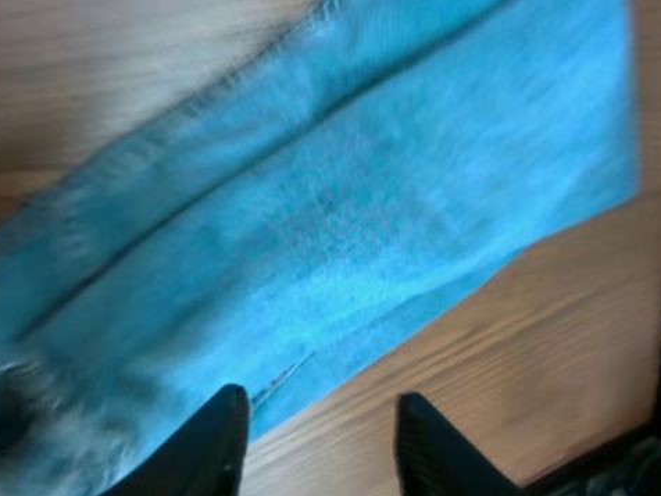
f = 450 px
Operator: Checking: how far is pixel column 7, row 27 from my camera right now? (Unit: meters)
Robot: 0.198m or so.
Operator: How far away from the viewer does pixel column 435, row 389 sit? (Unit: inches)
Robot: Roughly 14.8in.
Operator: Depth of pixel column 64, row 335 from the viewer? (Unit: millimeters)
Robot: The depth is 220mm.
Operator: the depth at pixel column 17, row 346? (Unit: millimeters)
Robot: Estimated at 213mm.
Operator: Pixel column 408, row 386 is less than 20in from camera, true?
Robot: yes
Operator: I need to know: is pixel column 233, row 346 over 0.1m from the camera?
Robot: yes
